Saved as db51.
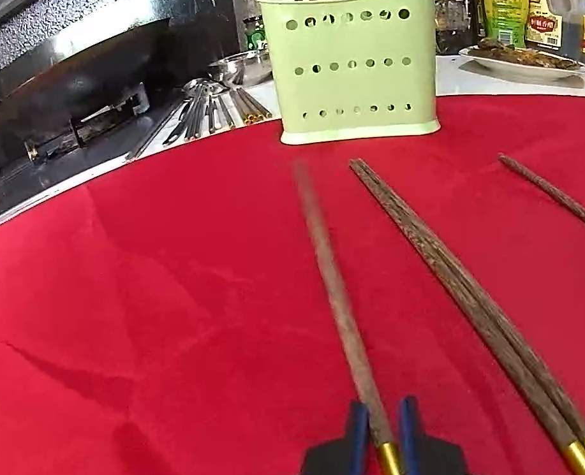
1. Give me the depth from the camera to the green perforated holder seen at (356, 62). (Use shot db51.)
About 29.7 centimetres.
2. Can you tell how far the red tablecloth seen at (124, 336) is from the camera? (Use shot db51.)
About 18.8 centimetres.
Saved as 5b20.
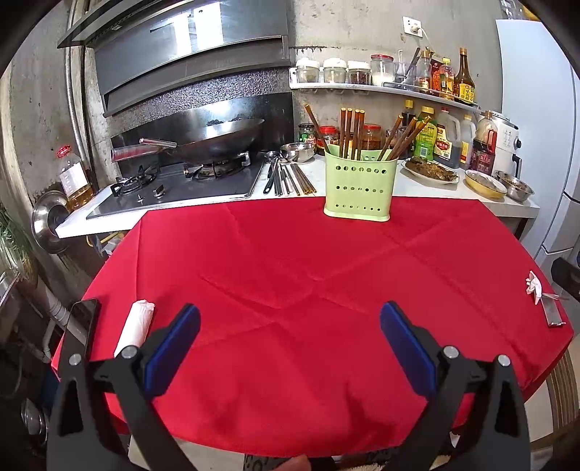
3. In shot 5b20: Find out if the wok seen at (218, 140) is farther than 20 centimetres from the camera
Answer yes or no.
Yes.
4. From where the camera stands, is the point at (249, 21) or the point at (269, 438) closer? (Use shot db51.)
The point at (269, 438).
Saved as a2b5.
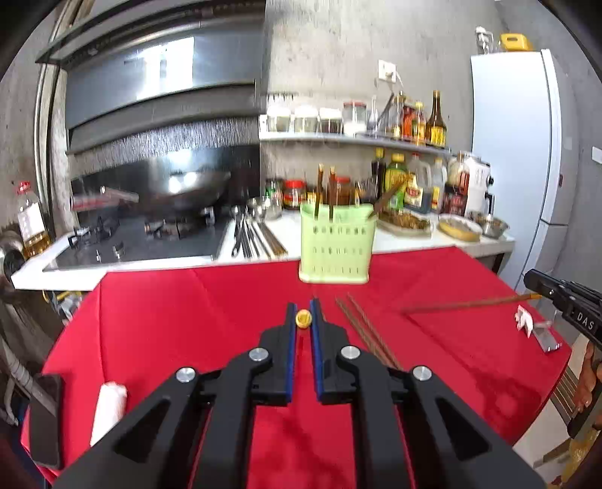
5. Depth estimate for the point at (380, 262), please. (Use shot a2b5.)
About 52.0 centimetres.
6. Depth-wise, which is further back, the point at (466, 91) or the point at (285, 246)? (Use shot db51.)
The point at (466, 91).
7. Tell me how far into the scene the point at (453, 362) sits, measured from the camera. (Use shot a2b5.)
About 25.8 centimetres.
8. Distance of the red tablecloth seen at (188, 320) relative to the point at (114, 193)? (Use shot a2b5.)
About 35.0 centimetres.
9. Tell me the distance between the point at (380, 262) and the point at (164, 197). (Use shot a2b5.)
About 54.0 centimetres.
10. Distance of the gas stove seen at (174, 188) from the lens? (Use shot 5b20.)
About 65.1 centimetres.
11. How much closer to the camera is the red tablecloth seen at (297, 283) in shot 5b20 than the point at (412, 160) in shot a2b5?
54.1 centimetres.
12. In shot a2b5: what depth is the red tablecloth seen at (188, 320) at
About 33.9 centimetres.
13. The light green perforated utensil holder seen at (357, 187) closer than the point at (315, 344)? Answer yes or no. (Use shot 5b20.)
No.
